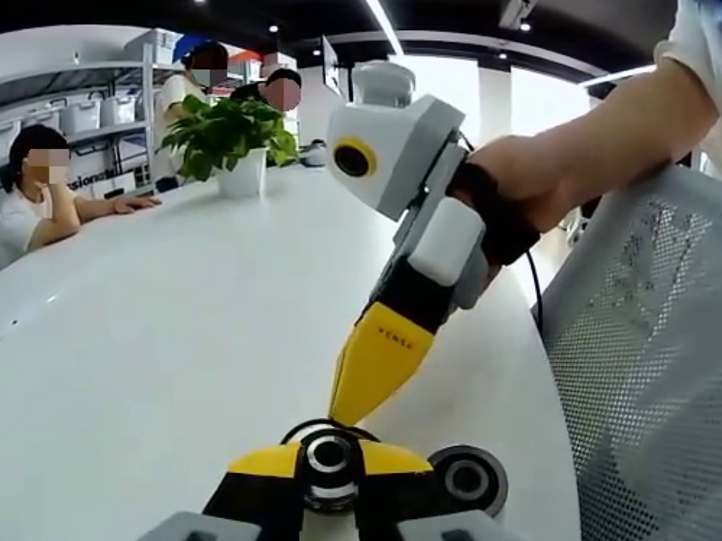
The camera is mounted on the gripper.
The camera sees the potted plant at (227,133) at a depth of 66 cm.
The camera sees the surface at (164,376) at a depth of 17 cm.
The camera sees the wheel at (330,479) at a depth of 10 cm.
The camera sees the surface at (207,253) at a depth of 38 cm.
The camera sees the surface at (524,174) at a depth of 15 cm.
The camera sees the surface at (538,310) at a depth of 25 cm.
